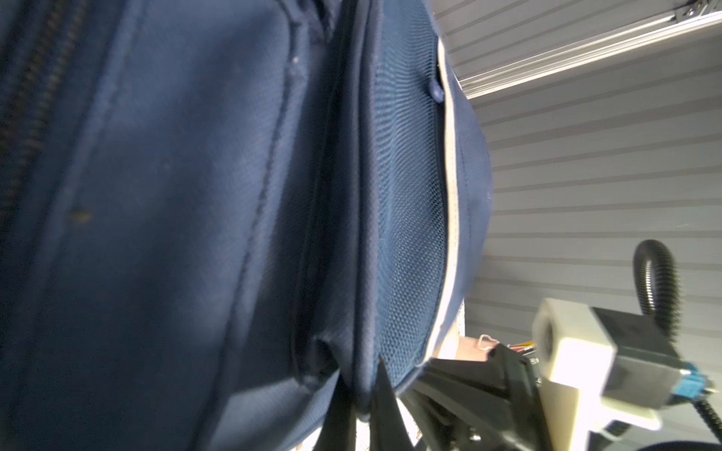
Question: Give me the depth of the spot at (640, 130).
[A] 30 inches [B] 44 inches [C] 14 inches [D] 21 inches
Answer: D

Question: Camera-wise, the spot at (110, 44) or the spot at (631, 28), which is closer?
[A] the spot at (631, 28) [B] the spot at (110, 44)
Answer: B

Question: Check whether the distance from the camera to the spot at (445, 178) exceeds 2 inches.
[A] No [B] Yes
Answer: B

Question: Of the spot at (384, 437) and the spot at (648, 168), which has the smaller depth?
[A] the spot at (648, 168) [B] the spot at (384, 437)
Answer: B

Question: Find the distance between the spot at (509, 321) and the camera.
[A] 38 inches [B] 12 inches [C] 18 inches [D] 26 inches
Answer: D

